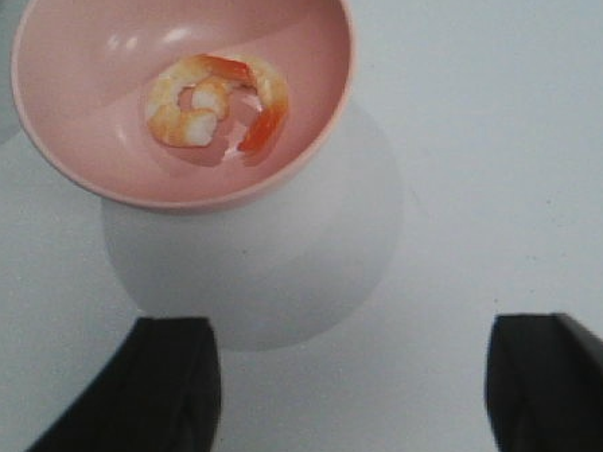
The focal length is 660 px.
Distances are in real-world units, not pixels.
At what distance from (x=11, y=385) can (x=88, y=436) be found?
22.7 cm

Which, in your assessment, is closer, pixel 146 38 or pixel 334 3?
pixel 334 3

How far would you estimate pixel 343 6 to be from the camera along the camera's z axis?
0.878 feet

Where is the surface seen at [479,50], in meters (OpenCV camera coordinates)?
(0.090, -0.089, 0.328)

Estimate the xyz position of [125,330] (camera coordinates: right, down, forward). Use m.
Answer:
(-0.075, 0.044, 0.294)

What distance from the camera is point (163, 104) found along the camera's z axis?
304 millimetres

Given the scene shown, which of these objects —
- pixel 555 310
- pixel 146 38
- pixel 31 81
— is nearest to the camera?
pixel 31 81

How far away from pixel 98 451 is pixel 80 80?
0.238 metres

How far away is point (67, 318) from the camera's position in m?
0.296

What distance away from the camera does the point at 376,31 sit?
33.3 centimetres

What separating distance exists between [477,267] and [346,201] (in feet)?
0.218

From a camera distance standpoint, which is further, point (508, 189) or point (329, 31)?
point (508, 189)

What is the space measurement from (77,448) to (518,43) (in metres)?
0.305

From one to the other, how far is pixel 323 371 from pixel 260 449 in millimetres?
40

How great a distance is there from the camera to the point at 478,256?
29.8cm

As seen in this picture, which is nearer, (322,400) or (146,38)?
(322,400)

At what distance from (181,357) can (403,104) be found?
0.242m

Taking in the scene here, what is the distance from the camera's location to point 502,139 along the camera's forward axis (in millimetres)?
313

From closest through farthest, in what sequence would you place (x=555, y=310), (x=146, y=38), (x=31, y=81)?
(x=31, y=81) < (x=555, y=310) < (x=146, y=38)

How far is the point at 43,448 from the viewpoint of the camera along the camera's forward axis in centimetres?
8.4

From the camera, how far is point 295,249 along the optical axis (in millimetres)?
302

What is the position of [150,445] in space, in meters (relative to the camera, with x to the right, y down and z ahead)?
(-0.018, 0.027, 0.085)

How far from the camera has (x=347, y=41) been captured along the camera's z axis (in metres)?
0.266
